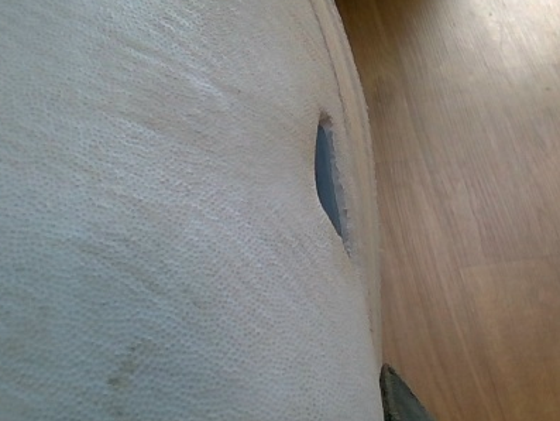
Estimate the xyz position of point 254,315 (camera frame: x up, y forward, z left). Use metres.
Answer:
(-0.012, 0.064, 0.003)

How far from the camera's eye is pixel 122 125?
0.067 m

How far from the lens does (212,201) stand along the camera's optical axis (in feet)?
0.219

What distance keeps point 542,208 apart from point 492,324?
0.146 m

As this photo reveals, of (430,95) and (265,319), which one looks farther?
(430,95)

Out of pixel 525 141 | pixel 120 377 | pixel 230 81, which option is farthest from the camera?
pixel 525 141

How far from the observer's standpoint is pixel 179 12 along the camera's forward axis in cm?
7.8

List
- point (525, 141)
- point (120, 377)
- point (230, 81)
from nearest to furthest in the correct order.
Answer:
point (120, 377), point (230, 81), point (525, 141)

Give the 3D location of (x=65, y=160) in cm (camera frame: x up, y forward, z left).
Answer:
(0.5, 6.4, 2.3)

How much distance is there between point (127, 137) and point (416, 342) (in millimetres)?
484

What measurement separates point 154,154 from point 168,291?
0.65 inches

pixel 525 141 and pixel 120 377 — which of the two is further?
pixel 525 141

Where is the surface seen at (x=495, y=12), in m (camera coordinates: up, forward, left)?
(0.257, 0.732, -0.280)

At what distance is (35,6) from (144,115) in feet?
0.069

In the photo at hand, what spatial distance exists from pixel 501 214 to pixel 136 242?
0.566m

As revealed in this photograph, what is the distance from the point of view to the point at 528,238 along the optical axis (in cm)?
55.3

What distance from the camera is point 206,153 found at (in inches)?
2.73

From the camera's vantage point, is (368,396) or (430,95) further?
(430,95)

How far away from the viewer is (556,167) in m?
0.596

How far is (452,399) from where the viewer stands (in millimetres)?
474

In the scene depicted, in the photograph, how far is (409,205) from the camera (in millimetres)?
593

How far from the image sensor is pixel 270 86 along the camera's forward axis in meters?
0.081

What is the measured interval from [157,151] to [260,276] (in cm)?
1.9
